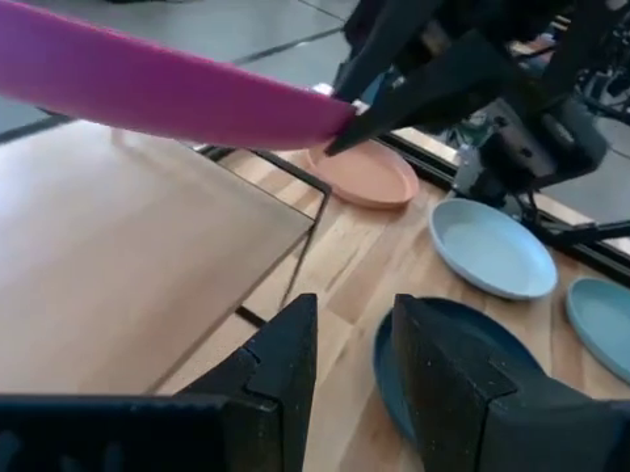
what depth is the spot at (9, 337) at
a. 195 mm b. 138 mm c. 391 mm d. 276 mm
a
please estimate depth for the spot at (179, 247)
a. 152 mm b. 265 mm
b
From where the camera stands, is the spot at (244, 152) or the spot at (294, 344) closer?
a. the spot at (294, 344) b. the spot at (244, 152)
a
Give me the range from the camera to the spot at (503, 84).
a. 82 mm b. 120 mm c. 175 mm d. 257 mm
c
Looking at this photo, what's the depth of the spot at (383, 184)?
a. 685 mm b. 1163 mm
a
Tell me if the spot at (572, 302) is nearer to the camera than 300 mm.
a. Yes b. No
b
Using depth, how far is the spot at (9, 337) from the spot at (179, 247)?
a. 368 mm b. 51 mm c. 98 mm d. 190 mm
c
